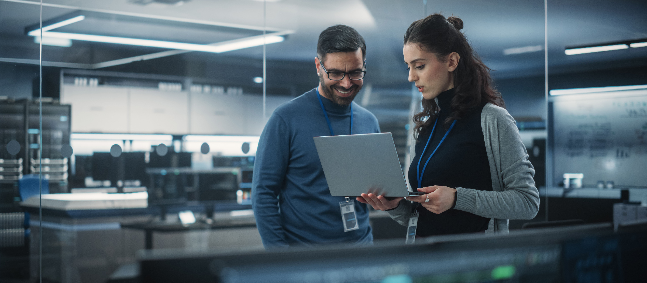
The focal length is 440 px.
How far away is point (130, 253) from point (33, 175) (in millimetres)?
856

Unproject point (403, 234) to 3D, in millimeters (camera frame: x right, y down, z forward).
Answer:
(661, 772, 3629)

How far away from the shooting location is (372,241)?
2.11 metres

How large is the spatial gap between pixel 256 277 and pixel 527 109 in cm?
320

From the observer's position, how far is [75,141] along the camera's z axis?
2.87 meters

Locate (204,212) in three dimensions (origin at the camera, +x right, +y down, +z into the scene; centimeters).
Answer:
(-91, 54, 334)

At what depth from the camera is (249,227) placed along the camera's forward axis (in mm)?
3469

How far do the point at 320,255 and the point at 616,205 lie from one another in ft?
10.6

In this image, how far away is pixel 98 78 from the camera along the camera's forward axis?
3016mm

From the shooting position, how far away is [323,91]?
1.80m

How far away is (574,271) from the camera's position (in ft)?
2.01

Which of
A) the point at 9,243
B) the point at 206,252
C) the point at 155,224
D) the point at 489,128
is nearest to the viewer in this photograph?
the point at 206,252

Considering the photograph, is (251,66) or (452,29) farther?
(251,66)

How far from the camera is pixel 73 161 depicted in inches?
112

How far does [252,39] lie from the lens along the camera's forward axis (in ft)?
11.3

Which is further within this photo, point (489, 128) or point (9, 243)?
point (9, 243)

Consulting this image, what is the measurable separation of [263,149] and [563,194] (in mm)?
2483

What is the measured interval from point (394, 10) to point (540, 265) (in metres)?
3.25

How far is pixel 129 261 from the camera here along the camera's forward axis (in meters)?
3.20

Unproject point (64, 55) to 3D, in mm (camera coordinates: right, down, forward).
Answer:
(-1676, -554, 2834)

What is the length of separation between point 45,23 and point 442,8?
2.82 m

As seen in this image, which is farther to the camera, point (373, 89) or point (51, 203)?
point (373, 89)

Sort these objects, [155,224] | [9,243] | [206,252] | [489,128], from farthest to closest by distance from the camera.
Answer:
1. [155,224]
2. [9,243]
3. [489,128]
4. [206,252]
